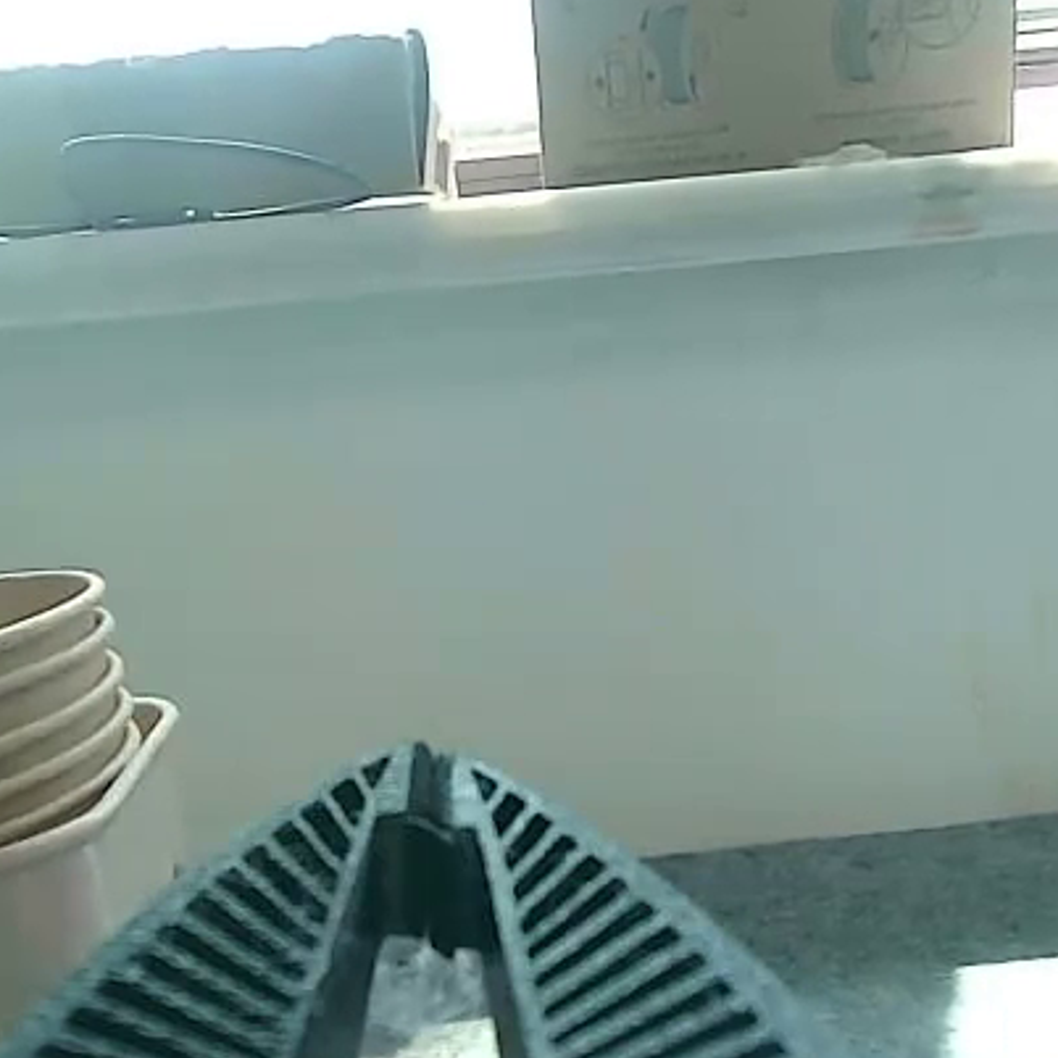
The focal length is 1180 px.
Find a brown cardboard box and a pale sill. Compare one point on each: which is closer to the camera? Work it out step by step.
Brown cardboard box: at (772, 35), depth: about 47.2 cm
Pale sill: at (693, 193), depth: about 42.4 cm
Depths: 42.4 < 47.2
Closer: pale sill
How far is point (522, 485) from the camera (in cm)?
47.5
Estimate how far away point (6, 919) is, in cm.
18.6
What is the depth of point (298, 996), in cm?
9.2
